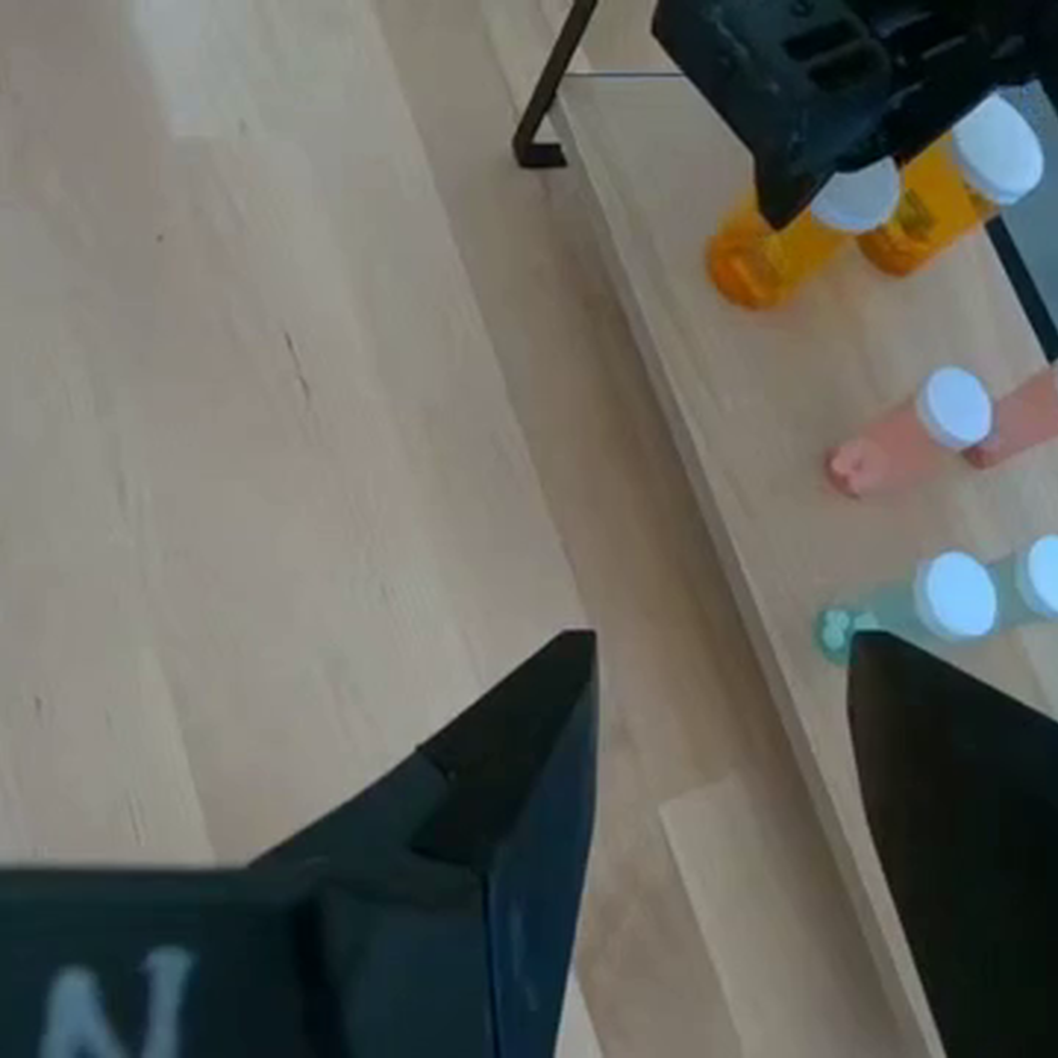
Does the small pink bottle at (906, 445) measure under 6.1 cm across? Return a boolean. True
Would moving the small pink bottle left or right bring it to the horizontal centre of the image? Left.
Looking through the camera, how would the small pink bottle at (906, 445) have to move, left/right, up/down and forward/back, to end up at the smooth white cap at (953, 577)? Right 0.2 cm, down 4.3 cm, back 4.2 cm.
